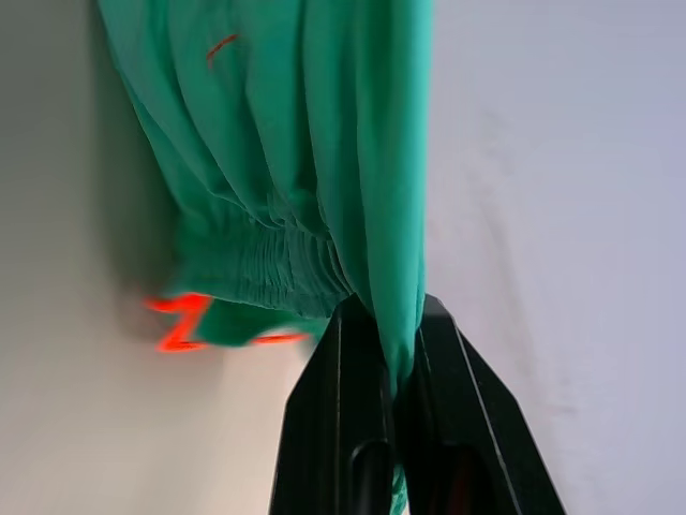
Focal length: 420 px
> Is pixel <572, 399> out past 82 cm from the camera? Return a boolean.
False
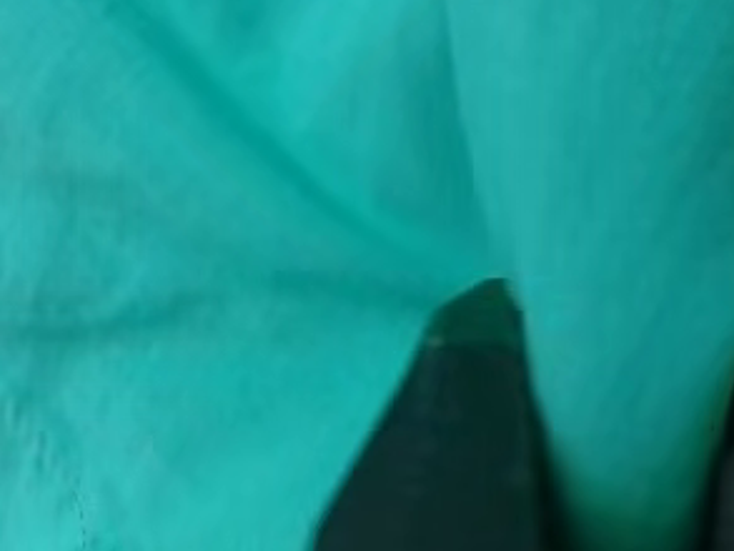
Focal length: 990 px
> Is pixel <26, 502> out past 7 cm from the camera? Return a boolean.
True
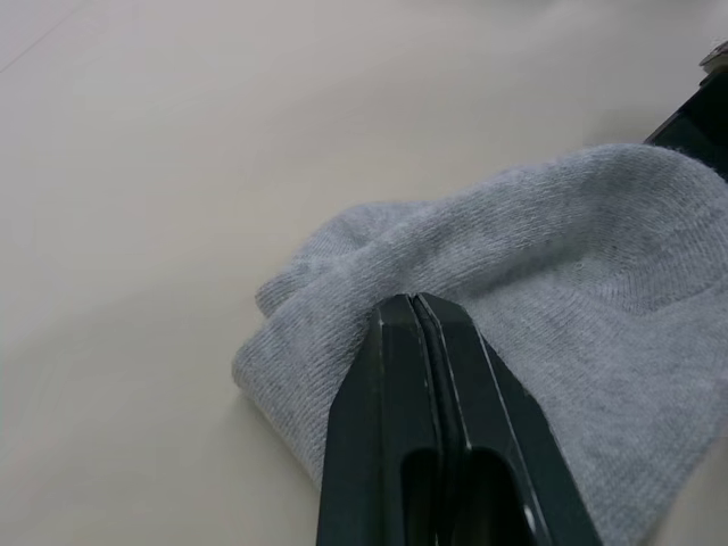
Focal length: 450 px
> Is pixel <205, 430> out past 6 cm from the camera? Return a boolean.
True
